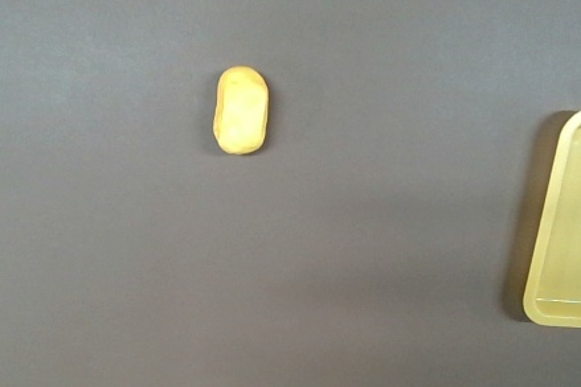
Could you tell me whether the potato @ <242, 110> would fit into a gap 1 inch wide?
no

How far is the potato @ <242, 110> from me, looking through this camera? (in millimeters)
The depth is 537 millimeters.

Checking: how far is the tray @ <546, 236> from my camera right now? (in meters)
It's roughly 0.608 meters from the lens.

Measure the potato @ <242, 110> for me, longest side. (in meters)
It's 0.093 meters long.

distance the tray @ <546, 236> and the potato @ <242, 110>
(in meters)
It comes to 0.388 meters.

